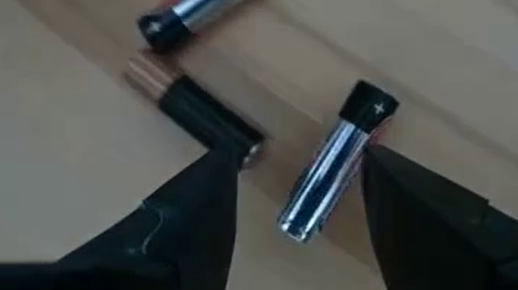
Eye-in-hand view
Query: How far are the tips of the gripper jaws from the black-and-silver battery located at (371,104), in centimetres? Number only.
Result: 3.6
